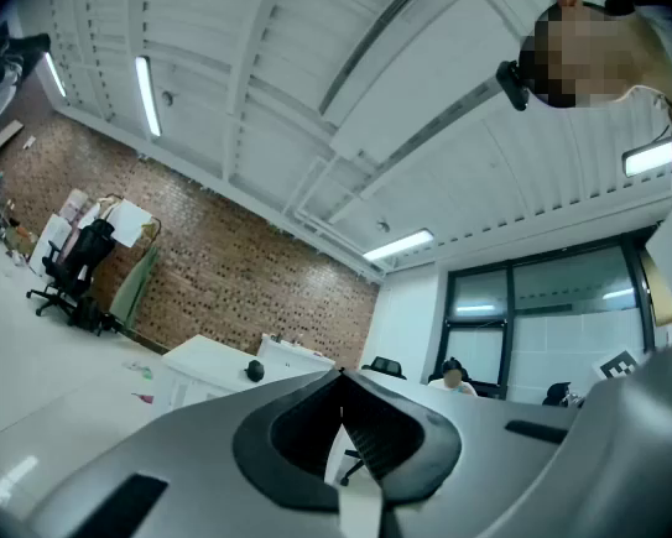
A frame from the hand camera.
> Is it the surface at (260, 228) or the case at (255, 370) that's closer to the camera?
case at (255, 370)
> Depth to the surface at (353, 167), please. I need it in metres. Leave out the unit.
2.01
> Estimate how far from the lens the surface at (211, 223) is. I need it in metres. Leave out the unit.
2.35
> From the viewpoint of this shot, is the surface at (235, 318) under 5 meters away? Yes or no?
yes
> what is distance of the surface at (442, 189) to the camera
I need it in metres. Leave out the unit.
1.83
> Quick one: depth of the surface at (318, 243)? I need it in metres. Leave out the unit.
3.08
> Distance of the surface at (197, 147) from the lens? I need it in metres. Leave out the unit.
2.19
